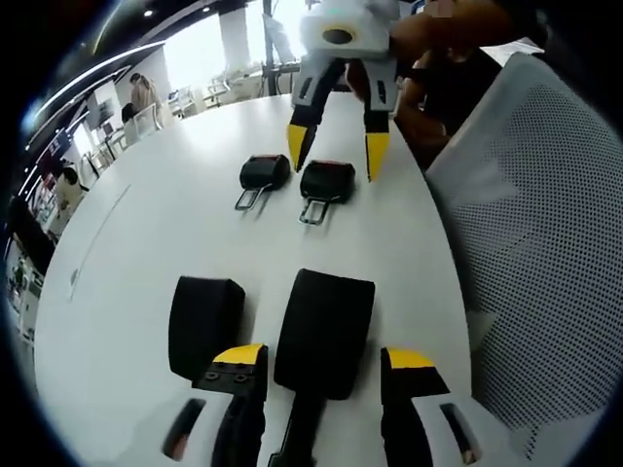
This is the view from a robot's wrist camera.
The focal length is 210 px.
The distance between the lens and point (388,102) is 145 mm.
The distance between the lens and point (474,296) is 142 mm.
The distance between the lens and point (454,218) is 185 mm.
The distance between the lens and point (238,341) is 122 mm.
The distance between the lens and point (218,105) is 2536 mm.
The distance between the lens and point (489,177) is 141 mm.
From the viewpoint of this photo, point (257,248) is 165 mm away.
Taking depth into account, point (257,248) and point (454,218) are 198 mm apart.
